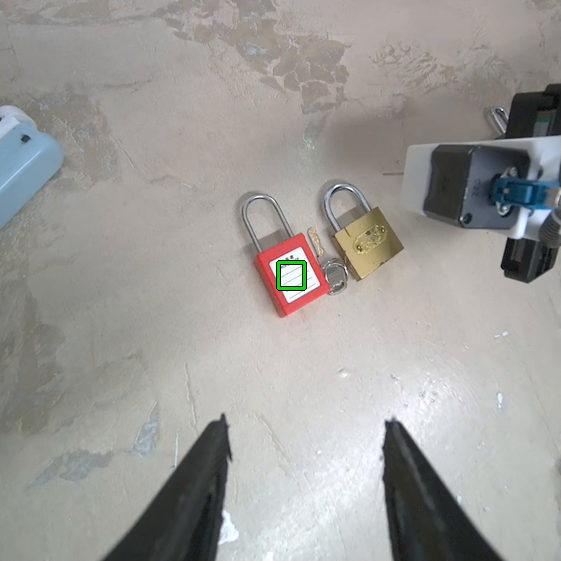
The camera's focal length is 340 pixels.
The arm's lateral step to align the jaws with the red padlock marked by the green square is 0.008 m to the left.
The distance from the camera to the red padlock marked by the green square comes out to 0.239 m.
